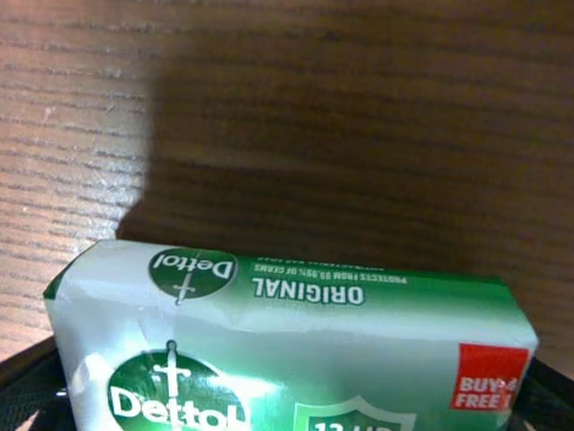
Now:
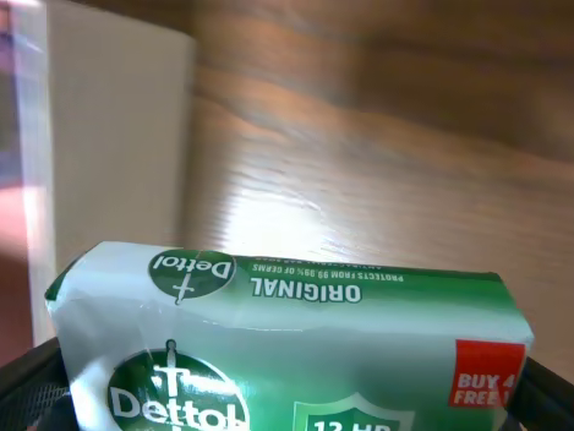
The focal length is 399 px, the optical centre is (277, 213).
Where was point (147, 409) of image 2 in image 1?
moved
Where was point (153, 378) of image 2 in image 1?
moved
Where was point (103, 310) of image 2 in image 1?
moved
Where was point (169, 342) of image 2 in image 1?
moved
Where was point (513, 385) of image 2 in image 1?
on the gripper
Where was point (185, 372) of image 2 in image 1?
moved
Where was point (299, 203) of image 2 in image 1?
[86, 70]
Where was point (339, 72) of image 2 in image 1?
out of view
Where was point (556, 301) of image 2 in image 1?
out of view
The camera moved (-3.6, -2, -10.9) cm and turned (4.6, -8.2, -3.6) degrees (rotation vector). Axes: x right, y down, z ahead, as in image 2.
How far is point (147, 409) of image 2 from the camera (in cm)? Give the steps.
Match in image 1: it moved, so can't triangulate
Depth: about 7.0 cm
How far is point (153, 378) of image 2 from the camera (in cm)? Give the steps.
Match in image 1: it moved, so can't triangulate
Depth: about 6.8 cm
